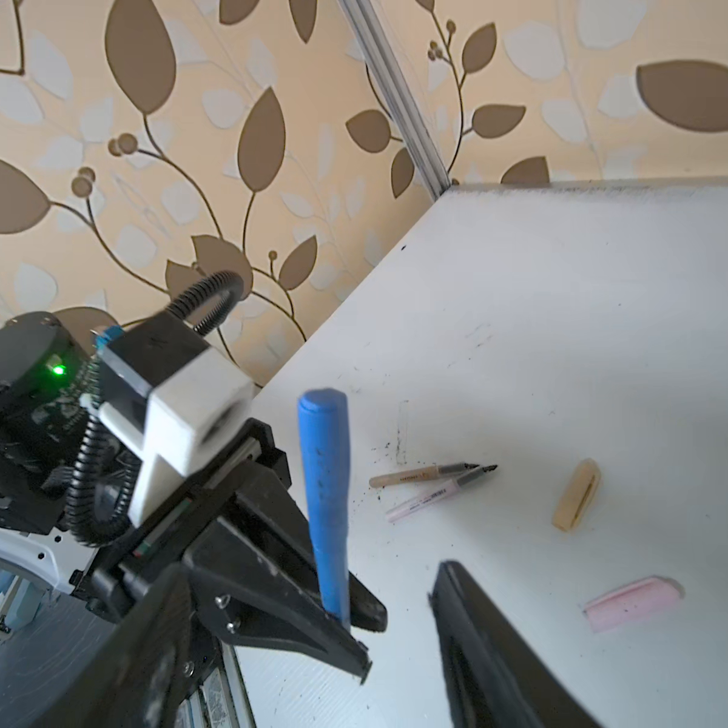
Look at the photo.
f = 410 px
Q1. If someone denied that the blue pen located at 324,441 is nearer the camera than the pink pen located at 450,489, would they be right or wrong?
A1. wrong

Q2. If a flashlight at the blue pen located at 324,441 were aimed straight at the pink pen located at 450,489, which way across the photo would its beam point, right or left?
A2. right

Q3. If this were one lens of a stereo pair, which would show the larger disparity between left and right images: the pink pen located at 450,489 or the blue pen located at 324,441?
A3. the blue pen

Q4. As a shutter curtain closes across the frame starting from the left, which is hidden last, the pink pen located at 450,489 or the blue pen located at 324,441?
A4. the pink pen

